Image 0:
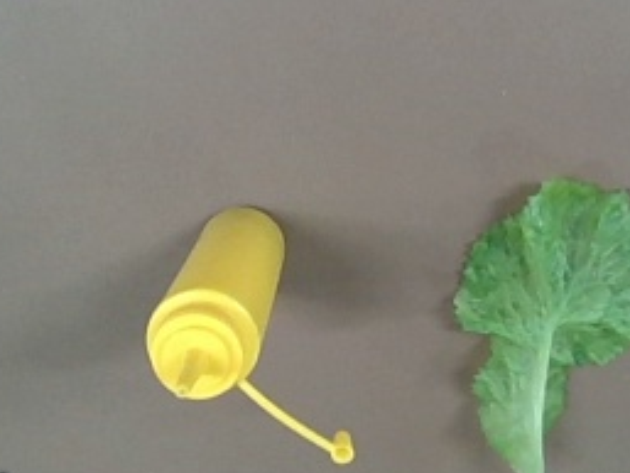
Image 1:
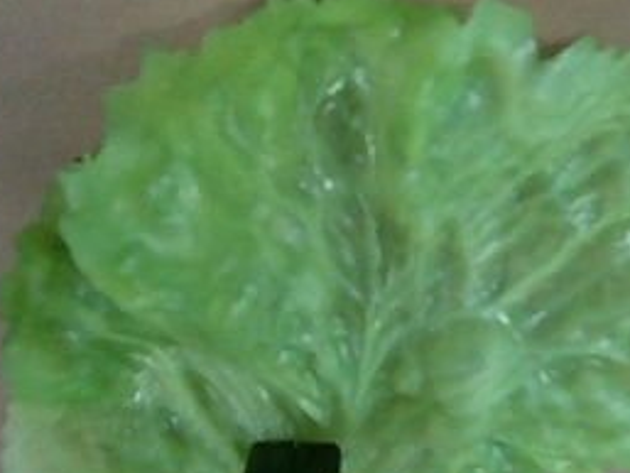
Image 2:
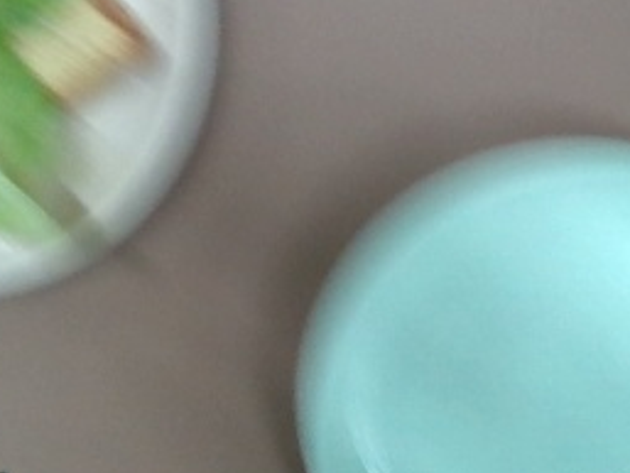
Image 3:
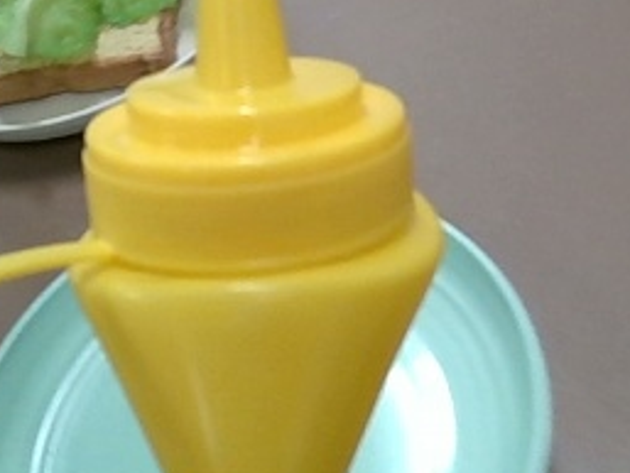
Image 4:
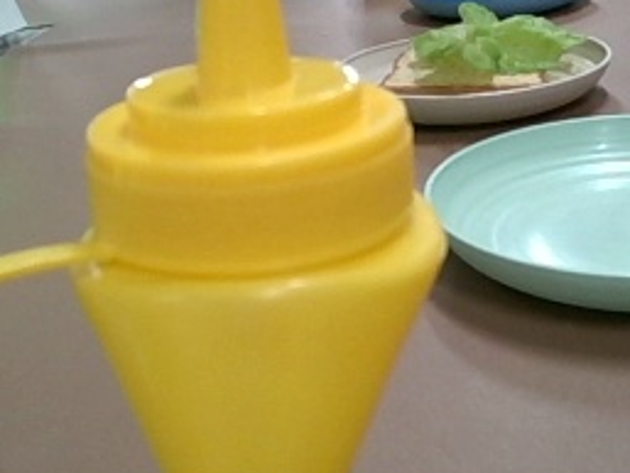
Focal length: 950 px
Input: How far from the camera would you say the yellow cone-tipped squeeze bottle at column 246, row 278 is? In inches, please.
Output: 3.8
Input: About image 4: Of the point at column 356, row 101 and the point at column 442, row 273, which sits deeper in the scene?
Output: point at column 442, row 273
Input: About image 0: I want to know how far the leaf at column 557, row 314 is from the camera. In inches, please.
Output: 20.2
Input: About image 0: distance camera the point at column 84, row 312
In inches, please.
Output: 21.7
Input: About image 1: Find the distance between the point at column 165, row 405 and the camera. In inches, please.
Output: 5.7
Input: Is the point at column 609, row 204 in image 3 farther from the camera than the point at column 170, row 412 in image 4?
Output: yes
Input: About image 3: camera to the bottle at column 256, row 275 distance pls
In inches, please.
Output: 3.9
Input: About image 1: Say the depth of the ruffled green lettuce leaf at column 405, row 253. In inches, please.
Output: 5.3
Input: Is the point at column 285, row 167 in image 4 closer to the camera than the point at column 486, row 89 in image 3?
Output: yes
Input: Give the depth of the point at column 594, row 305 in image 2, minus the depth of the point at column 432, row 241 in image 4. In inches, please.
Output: 9.6
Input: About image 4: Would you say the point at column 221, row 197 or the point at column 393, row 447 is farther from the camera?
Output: point at column 393, row 447
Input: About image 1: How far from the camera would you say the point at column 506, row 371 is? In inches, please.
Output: 5.5
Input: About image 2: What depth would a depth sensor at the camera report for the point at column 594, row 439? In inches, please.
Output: 14.4
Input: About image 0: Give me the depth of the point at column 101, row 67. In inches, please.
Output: 19.9
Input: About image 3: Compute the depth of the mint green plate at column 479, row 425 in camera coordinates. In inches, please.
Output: 12.3
